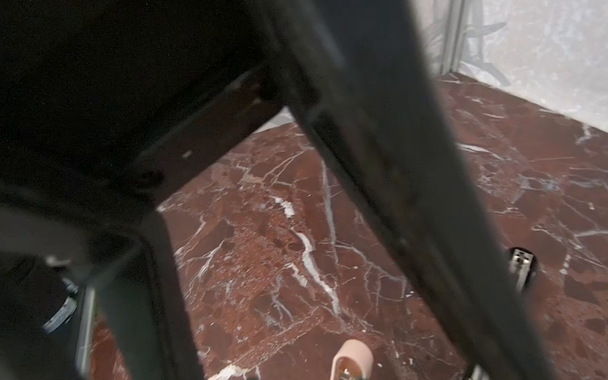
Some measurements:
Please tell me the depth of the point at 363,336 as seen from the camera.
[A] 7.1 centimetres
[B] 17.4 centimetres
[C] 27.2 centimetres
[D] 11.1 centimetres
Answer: C
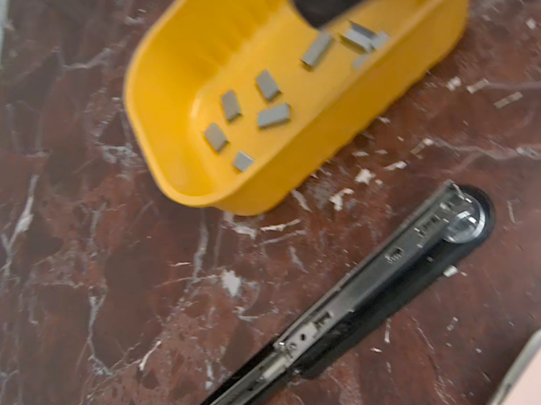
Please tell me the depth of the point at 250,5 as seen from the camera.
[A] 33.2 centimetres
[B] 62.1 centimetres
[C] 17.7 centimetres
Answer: A
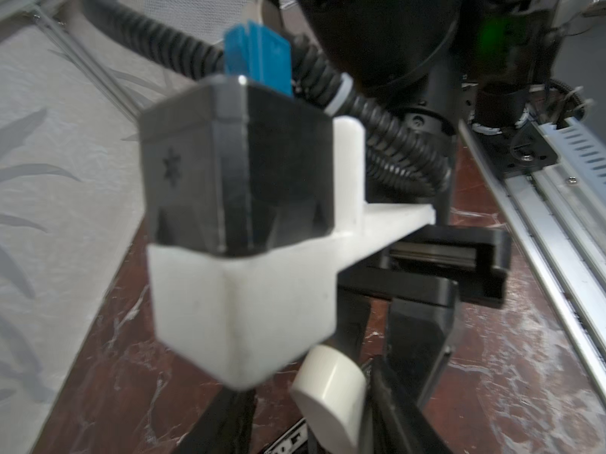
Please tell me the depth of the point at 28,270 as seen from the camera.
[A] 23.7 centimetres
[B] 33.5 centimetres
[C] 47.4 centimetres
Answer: C
